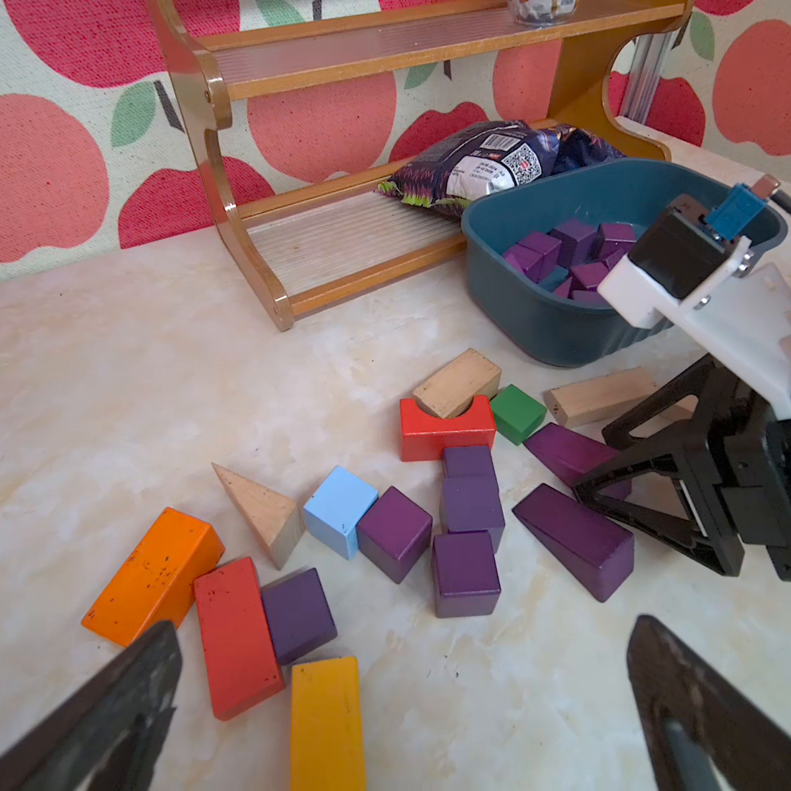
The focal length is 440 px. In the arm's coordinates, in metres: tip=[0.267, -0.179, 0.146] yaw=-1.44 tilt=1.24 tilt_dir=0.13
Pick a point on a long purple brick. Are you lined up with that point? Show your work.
Long purple brick: at (592, 545)
Where the gripper would land if lowered vertically: (401, 742)
Error right in the picture ≈ 0.101 m
Error up in the picture ≈ 0.075 m
Picture right, in the arm's axes = (cos(yaw), sin(yaw)) = (cos(-1.44), sin(-1.44)) = (0.130, -0.991)
Picture up, in the arm's axes = (-sin(yaw), cos(yaw)) = (0.991, 0.130)
Move = error right * picture right + error up * picture up = 0.101 * (0.130, -0.991) + 0.075 * (0.991, 0.130) = (0.087, -0.090) m
New position = tip + move = (0.267, -0.179) + (0.087, -0.090) = (0.354, -0.269) m
Distance to move = sqrt(0.087^2 + (-0.090)^2) = 0.125 m
Lined up (within 0.02 m)? 0.125 >= 0.02, so no
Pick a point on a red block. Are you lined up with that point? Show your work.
Red block: at (245, 677)
Where the gripper would land if lowered vertically: (401, 742)
Error right in the picture ≈ -0.069 m
Error up in the picture ≈ 0.020 m
Picture right, in the arm's axes = (cos(yaw), sin(yaw)) = (cos(-1.44), sin(-1.44)) = (0.130, -0.991)
Picture up, in the arm's axes = (-sin(yaw), cos(yaw)) = (0.991, 0.130)
Move = error right * picture right + error up * picture up = -0.069 * (0.130, -0.991) + 0.020 * (0.991, 0.130) = (0.011, 0.071) m
New position = tip + move = (0.267, -0.179) + (0.011, 0.071) = (0.278, -0.108) m
Distance to move = sqrt(0.011^2 + 0.071^2) = 0.072 m
Lined up (within 0.02 m)? 0.072 >= 0.02, so no
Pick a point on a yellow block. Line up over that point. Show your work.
Yellow block: at (329, 764)
Where the gripper would land if lowered vertically: (401, 742)
Error right in the picture ≈ -0.028 m
Error up in the picture ≈ -0.009 m
Picture right, in the arm's axes = (cos(yaw), sin(yaw)) = (cos(-1.44), sin(-1.44)) = (0.130, -0.991)
Picture up, in the arm's axes = (-sin(yaw), cos(yaw)) = (0.991, 0.130)
Move = error right * picture right + error up * picture up = -0.028 * (0.130, -0.991) + (-0.009) * (0.991, 0.130) = (-0.013, 0.027) m
New position = tip + move = (0.267, -0.179) + (-0.013, 0.027) = (0.254, -0.152) m
Distance to move = sqrt((-0.013)^2 + 0.027^2) = 0.030 m
Lined up to begin with (within 0.02 m)? 0.030 >= 0.02, so no
